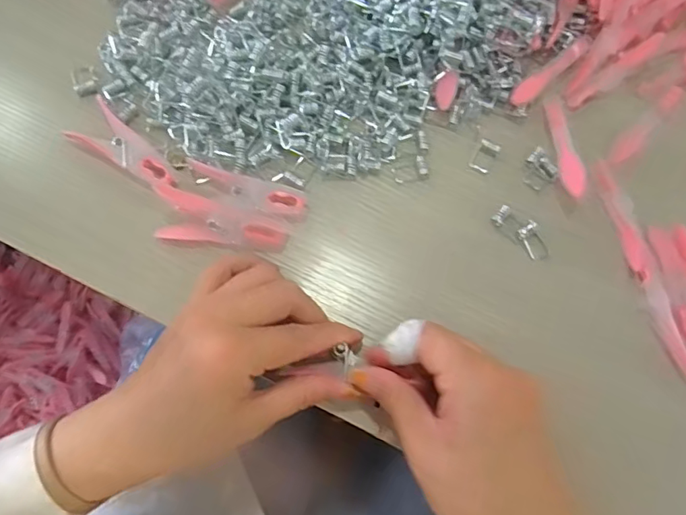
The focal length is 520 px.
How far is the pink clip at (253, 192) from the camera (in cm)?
33.0
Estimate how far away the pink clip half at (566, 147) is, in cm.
34.9
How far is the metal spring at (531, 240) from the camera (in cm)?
33.1
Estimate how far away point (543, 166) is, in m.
0.345
